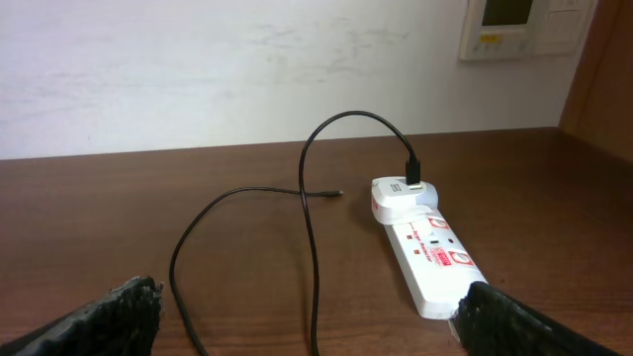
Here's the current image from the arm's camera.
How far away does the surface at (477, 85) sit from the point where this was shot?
23.9 in
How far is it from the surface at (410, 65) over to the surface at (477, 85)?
5.6 in
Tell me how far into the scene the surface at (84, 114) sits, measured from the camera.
22.3 in
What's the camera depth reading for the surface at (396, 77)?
23.1 in
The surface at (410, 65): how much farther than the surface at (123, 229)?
7.0 in
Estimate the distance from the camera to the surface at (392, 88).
23.5 in
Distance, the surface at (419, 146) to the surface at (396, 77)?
5.3 in
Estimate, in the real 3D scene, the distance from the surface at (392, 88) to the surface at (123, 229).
19.3 in
